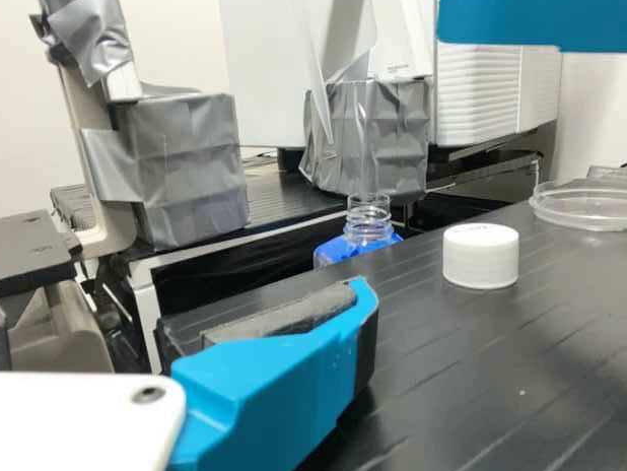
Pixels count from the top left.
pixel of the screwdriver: Not visible
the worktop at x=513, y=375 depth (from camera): 167 mm
